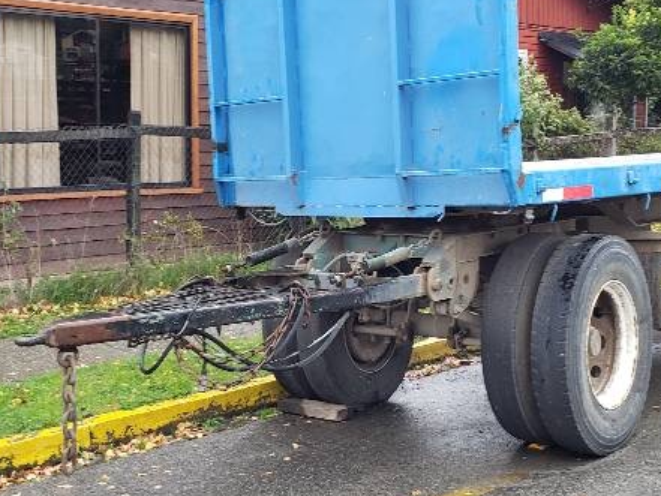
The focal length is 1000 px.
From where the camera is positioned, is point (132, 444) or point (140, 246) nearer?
point (132, 444)

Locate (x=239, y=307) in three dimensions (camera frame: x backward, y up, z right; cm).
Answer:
(-455, -27, -41)

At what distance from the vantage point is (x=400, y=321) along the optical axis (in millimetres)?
5713

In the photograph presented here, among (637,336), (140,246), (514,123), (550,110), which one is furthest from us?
(550,110)

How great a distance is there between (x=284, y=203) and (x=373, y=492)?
176cm

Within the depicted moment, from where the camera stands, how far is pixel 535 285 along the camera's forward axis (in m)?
5.19

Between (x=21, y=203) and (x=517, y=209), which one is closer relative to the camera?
(x=517, y=209)

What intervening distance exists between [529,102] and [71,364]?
548 inches

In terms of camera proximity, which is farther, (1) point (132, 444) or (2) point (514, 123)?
(1) point (132, 444)

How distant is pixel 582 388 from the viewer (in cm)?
507

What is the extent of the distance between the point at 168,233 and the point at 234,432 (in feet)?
18.5

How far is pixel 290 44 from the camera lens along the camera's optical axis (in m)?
5.54

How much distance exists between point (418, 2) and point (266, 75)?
3.84 ft

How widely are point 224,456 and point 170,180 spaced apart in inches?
268

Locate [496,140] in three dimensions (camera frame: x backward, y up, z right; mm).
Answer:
(-4656, 505, 778)

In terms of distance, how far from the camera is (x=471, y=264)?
539cm

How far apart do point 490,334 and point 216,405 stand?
2008mm

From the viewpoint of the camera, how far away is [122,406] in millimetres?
6029

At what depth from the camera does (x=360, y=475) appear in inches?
203

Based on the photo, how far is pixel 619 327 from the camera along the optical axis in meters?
5.59

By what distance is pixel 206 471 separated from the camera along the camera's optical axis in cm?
533

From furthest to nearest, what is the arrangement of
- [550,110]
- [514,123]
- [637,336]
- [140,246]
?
[550,110]
[140,246]
[637,336]
[514,123]

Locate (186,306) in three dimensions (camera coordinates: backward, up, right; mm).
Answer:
(-4656, -267, -660)
